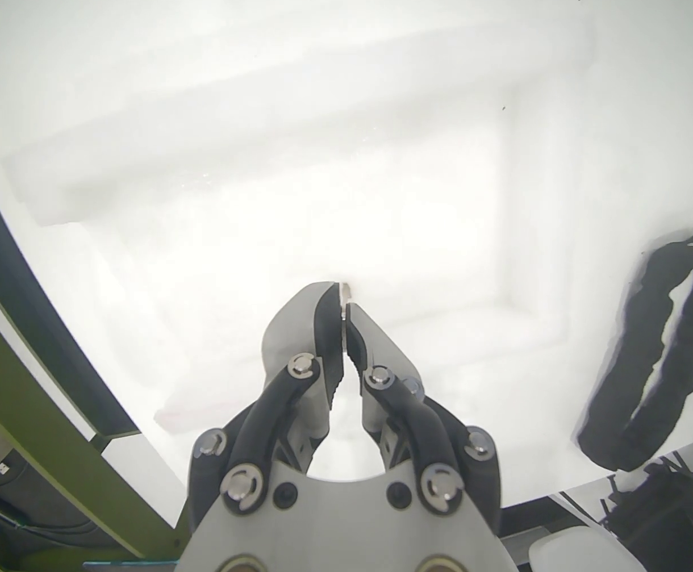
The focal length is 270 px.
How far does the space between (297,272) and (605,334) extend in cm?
26.1

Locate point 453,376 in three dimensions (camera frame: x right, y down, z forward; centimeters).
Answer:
(8.8, 7.4, 22.0)

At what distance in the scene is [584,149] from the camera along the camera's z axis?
166 mm

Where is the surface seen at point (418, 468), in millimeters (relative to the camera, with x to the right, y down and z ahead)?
(17, 43, 60)

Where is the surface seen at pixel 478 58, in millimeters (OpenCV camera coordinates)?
(70, -120, 143)

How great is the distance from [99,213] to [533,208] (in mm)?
259

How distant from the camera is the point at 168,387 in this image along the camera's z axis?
0.194m

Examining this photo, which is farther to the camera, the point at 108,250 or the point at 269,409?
the point at 108,250

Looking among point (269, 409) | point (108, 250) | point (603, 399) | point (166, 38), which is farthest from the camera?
point (603, 399)

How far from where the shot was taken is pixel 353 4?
0.131 m

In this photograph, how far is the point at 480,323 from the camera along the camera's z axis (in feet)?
0.624

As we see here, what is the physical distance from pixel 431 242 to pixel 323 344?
0.097 metres

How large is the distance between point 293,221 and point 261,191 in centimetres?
2.3

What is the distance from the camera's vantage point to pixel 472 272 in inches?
6.88

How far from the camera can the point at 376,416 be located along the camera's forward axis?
0.084 m

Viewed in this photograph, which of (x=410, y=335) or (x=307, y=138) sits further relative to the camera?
(x=410, y=335)

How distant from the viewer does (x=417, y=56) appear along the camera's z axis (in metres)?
0.140

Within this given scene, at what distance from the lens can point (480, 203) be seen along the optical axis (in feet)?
0.532

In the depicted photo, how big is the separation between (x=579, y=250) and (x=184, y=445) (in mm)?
352

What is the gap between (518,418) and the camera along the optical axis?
24.5cm

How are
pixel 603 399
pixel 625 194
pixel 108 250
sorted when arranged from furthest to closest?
1. pixel 603 399
2. pixel 625 194
3. pixel 108 250

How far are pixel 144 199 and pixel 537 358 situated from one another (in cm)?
29.8
